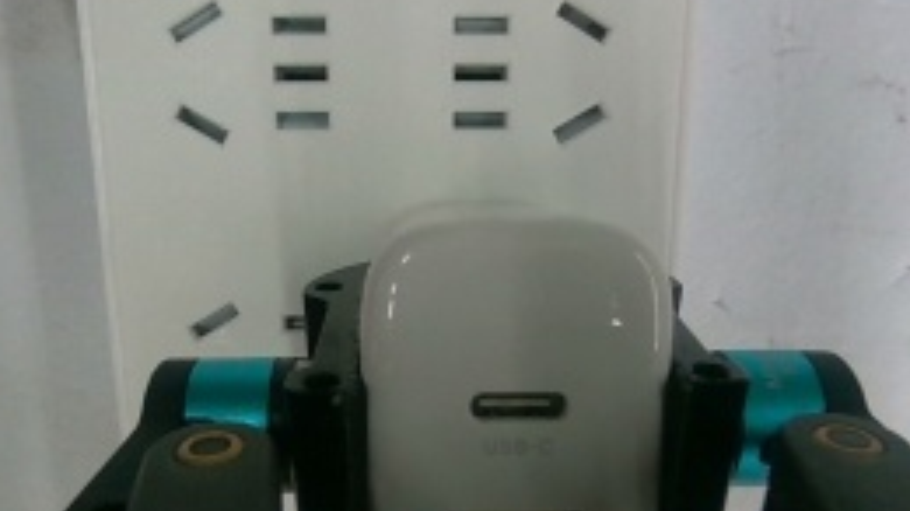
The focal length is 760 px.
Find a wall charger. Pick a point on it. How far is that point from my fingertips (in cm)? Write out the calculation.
Where the fingertips would meet: at (482, 411), depth ~ 11.2 cm
Wall charger: at (512, 295), depth ~ 7.6 cm
Forward = object depth - fingertip depth = 7.6 - 11.2 = -3.6 cm
Right of the fingertips ~ 0.0 cm
Down from the fingertips ~ -1.4 cm
Straight-line distance = sqrt(forward**2 + right**2 + down**2) = sqrt((-3.6)**2 + 0.0**2 + (-1.4)**2) = 3.9 cm
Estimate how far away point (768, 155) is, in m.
0.138
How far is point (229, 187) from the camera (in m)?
0.110
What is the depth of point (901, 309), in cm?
14.6
